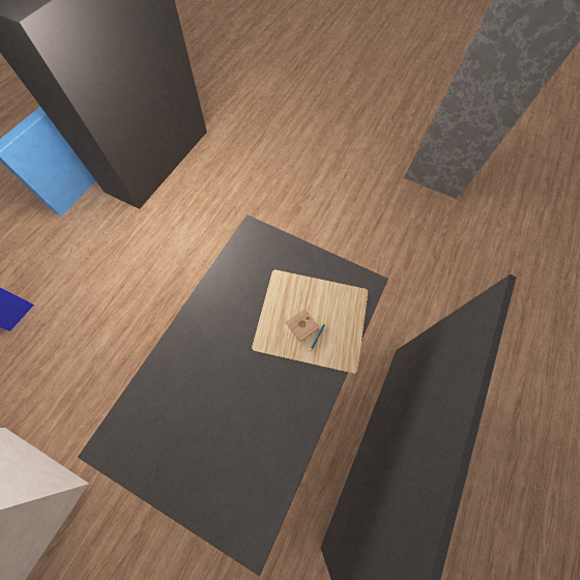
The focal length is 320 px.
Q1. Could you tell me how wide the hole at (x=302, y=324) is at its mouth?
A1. Approx. 0.029 m.

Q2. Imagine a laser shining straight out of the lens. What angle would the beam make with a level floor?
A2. Approx. 67°.

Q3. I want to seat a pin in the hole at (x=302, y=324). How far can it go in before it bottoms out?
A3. Approx. 0.011 m.

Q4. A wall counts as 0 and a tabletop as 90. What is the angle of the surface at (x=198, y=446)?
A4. Approx. 90°.

